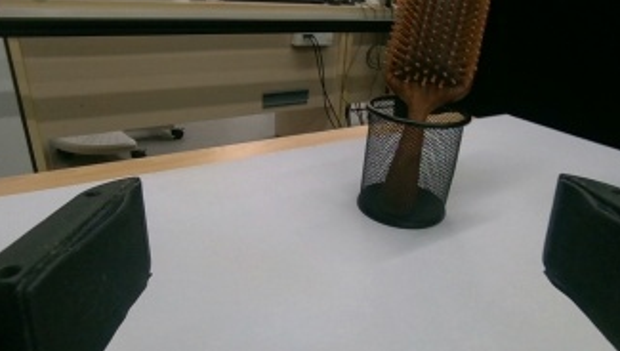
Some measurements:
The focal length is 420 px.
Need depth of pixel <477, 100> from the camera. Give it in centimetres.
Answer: I'd say 128.1 centimetres.
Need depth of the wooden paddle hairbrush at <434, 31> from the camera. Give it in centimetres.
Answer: I'd say 36.9 centimetres.
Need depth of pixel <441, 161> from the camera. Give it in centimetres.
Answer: I'd say 34.5 centimetres.
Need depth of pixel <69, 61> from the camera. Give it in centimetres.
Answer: I'd say 123.7 centimetres.
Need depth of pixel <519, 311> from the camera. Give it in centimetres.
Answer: I'd say 27.6 centimetres.
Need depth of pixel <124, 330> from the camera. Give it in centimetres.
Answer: I'd say 24.1 centimetres.
